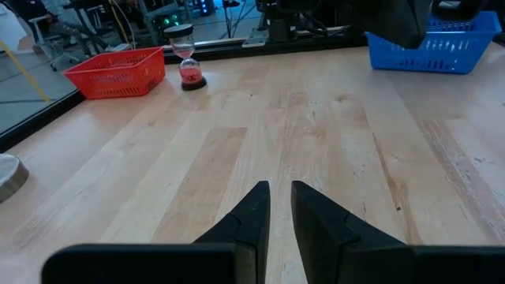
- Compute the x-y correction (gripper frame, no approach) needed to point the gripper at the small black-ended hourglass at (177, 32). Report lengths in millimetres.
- left 130 mm and up 84 mm
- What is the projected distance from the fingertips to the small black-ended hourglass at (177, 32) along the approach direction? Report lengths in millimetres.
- ~333 mm
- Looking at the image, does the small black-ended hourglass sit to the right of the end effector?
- no
